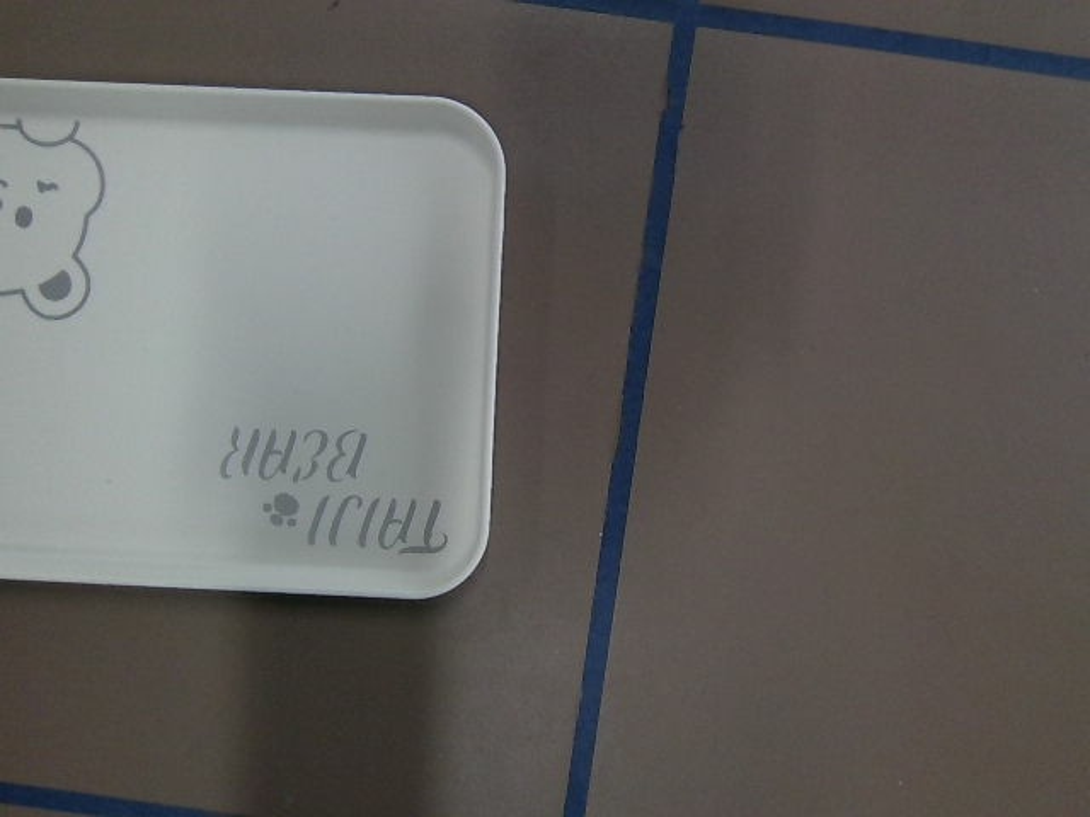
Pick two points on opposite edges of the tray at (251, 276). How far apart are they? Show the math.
Real size ≈ 22.5 cm
Opposite edges: (233, 588), (254, 90)
Apparent size = sqrt((254 - 233)^2 + (588 - 90)^2) = 498 px
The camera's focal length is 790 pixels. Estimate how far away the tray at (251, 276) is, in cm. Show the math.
Depth = focal length * real size / apparent size = 790 * 22.5 / 498 = 35.7 cm
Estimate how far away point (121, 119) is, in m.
0.355
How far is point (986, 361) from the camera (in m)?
0.362
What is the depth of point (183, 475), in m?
0.359
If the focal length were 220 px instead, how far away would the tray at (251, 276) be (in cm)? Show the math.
Depth = focal length * real size / apparent size = 220 * 22.5 / 498 = 9.9 cm
